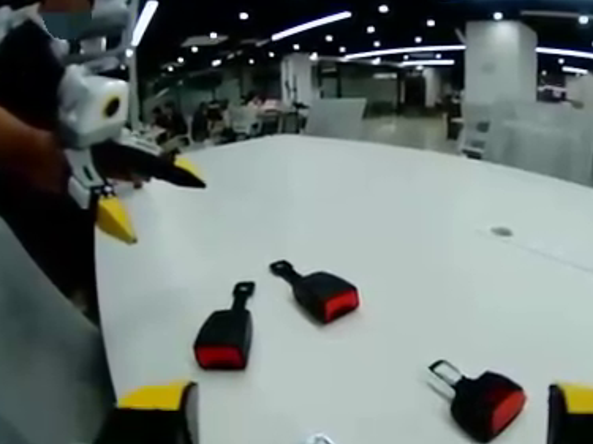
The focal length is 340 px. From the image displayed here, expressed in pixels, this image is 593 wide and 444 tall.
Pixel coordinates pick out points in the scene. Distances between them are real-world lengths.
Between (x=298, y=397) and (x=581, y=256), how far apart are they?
0.50 meters

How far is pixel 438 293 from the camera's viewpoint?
0.37 meters

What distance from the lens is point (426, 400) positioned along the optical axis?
0.23 metres

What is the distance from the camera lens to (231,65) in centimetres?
621.5

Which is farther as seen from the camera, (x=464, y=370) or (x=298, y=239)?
(x=298, y=239)

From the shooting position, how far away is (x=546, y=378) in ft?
0.71

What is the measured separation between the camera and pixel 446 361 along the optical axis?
25.7 cm

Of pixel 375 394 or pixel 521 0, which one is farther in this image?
pixel 521 0

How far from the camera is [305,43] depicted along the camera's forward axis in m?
6.05

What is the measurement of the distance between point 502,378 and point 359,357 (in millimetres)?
134

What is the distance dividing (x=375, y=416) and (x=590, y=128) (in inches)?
50.57

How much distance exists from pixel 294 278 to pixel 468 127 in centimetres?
279.7

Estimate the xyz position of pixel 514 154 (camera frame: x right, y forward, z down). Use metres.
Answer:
(0.853, 1.104, -0.289)

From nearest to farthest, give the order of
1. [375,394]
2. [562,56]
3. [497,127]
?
[375,394], [497,127], [562,56]

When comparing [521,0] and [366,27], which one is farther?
[366,27]

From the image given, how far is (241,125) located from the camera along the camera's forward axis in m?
5.45

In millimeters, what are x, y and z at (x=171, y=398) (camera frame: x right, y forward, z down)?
(-59, 126, 76)

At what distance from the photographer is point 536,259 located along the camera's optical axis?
0.41m

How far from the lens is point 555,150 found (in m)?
0.95

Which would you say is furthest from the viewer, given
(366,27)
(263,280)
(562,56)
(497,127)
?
(366,27)

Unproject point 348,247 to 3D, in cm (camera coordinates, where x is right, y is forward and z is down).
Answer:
(8.1, 51.5, 3.9)

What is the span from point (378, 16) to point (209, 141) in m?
3.67

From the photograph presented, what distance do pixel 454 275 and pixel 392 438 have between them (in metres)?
0.26
